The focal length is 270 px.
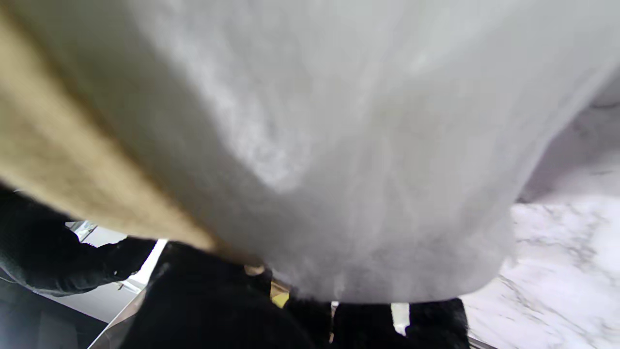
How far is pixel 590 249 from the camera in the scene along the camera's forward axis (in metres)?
0.143

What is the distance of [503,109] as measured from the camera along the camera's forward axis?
0.283 ft

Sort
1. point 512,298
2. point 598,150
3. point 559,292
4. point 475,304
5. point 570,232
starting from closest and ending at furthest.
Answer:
1. point 598,150
2. point 570,232
3. point 559,292
4. point 512,298
5. point 475,304

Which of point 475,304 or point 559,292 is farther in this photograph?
point 475,304

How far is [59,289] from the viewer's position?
0.194 meters

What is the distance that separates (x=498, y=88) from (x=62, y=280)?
282 millimetres

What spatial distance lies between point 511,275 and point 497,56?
0.196m

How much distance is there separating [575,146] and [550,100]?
0.133ft

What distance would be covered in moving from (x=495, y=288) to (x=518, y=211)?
0.403ft

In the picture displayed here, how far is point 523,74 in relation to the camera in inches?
3.14

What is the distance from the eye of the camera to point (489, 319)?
0.972 feet

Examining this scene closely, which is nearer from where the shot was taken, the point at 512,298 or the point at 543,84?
the point at 543,84

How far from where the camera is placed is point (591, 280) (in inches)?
6.32

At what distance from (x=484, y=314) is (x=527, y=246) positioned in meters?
0.172

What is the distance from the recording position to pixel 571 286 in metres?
0.175

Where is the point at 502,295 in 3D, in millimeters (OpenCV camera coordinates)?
(179, 99, 237)

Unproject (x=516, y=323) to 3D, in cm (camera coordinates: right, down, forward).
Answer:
(21.6, 14.0, 26.6)

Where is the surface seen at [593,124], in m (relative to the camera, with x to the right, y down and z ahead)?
(0.107, -0.023, 0.095)

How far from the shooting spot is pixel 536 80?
80 millimetres

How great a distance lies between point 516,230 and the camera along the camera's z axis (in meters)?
0.162

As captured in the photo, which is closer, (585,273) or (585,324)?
(585,273)

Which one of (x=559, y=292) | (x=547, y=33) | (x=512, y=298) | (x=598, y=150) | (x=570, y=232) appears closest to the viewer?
(x=547, y=33)

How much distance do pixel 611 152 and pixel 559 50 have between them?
6.0 centimetres
